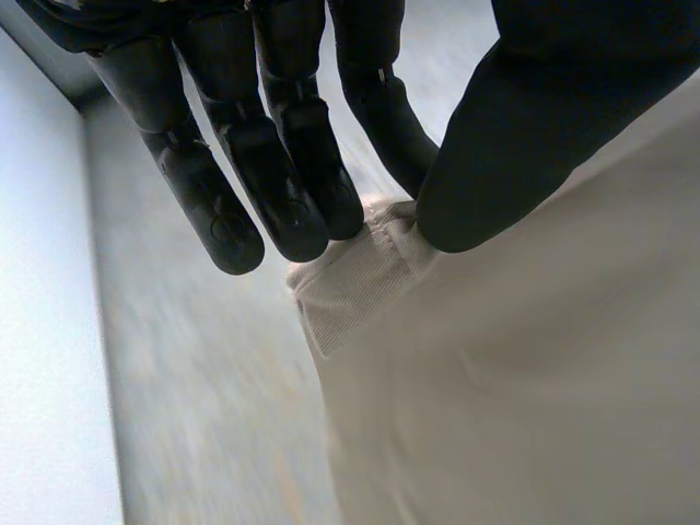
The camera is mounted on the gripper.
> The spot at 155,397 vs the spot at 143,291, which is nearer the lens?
the spot at 155,397
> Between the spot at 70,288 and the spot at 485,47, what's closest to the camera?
the spot at 70,288
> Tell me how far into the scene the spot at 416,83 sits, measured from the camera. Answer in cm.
roughly 93.4 centimeters
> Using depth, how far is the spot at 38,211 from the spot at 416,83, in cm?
roughly 77.0 centimeters
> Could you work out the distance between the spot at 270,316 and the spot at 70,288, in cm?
roughly 34.9 centimeters
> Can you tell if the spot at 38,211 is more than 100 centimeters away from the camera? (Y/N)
N
